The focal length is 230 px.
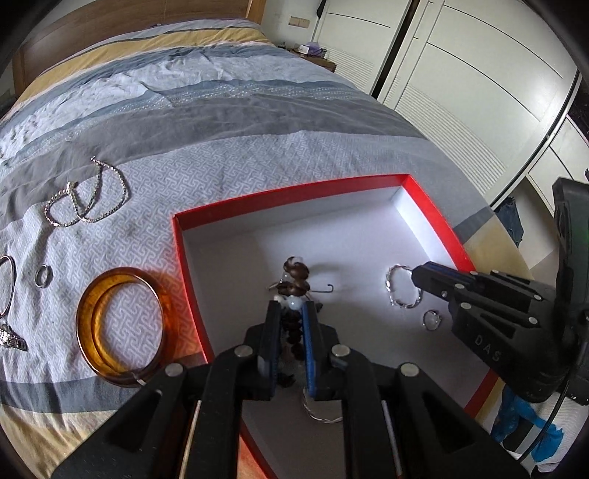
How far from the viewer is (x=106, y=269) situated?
0.12 meters

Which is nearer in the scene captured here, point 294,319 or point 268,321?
point 268,321

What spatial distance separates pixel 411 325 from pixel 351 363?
0.373ft

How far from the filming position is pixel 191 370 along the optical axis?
0.07 m

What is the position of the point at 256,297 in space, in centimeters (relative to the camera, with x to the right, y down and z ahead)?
(-2.2, 3.0, 13.7)

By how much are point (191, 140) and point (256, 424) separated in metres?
0.25

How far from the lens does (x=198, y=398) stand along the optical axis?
59 mm

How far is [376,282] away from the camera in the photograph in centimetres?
16.5

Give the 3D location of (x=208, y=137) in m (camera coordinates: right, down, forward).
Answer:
(-0.089, -0.117, 0.209)

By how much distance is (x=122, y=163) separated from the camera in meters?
0.17

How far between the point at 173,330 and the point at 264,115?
265 mm

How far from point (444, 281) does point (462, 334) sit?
57 mm

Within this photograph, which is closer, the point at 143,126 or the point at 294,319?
the point at 294,319

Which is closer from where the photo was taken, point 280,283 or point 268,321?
point 268,321

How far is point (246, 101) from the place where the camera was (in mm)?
282

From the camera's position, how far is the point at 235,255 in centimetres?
14.6

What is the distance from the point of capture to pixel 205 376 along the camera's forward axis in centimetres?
6.5

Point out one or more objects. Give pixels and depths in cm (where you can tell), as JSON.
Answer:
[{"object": "amber translucent bangle", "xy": [122, 322]}, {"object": "shallow red-rimmed cardboard box", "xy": [295, 188], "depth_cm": 14.3}, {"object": "small silver ring", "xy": [431, 319]}, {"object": "plain silver ring", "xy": [43, 275]}, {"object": "looped silver chain necklace", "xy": [88, 201]}]
